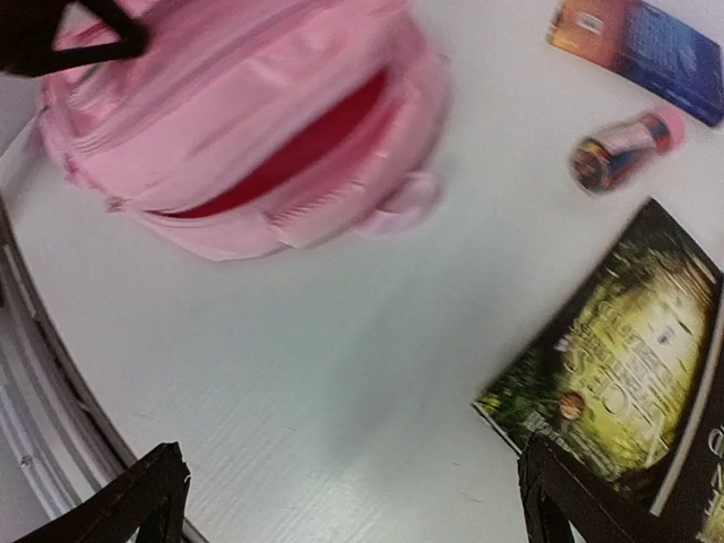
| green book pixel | 615,363 |
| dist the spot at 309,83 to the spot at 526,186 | 18 cm. |
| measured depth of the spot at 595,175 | 24 cm. |
